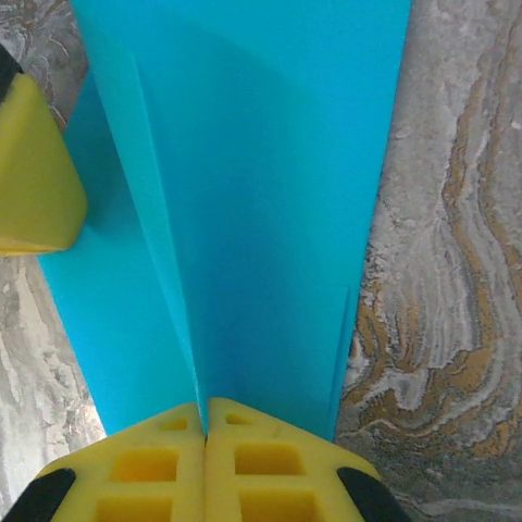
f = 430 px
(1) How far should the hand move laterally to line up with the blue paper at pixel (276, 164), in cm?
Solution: 1.8 cm to the right.
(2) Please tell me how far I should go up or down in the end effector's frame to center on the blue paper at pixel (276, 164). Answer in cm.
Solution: 4.9 cm up.
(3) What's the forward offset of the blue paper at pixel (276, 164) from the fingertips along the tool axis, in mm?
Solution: About 37 mm.
